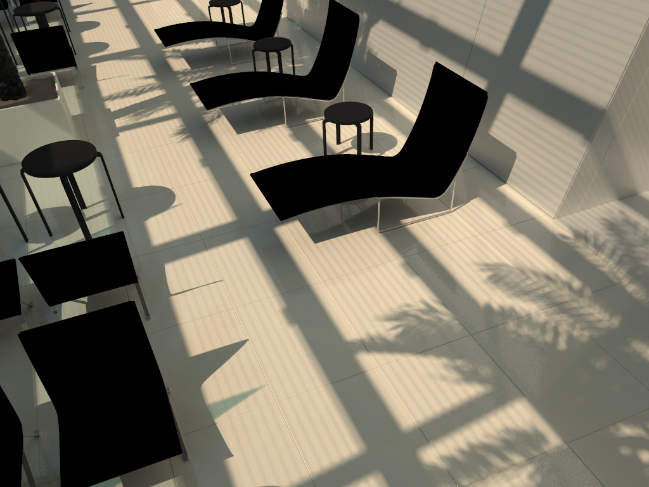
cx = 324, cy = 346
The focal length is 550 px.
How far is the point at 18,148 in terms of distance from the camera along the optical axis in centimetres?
673

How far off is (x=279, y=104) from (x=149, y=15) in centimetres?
550

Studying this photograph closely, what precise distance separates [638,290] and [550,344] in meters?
1.09

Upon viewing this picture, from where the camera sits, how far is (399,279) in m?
4.93

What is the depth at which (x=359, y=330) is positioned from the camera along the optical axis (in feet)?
14.8

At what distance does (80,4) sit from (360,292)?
11.3 m

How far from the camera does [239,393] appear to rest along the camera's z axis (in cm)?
409

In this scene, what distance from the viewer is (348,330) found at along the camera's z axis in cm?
451

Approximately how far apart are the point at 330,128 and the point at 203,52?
3774 millimetres

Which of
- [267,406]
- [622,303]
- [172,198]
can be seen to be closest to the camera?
[267,406]

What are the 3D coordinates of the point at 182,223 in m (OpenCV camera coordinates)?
(-1.47, -1.27, 5.72)

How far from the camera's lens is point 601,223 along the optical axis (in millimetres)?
5389

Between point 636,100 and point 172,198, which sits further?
point 172,198

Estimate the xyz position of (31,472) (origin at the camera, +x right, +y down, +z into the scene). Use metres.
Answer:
(-1.85, 0.80, 3.49)

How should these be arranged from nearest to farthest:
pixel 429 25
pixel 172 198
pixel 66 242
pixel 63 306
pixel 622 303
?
pixel 622 303, pixel 63 306, pixel 66 242, pixel 172 198, pixel 429 25

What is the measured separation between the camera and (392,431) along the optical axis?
379cm

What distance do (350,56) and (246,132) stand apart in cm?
160

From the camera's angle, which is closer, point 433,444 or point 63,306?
point 433,444

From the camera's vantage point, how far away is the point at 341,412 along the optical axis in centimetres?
393

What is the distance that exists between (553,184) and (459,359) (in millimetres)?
2385

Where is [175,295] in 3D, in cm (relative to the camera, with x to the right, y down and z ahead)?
(-133, -45, 491)

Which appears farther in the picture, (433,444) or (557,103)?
(557,103)

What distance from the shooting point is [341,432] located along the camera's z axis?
380 centimetres
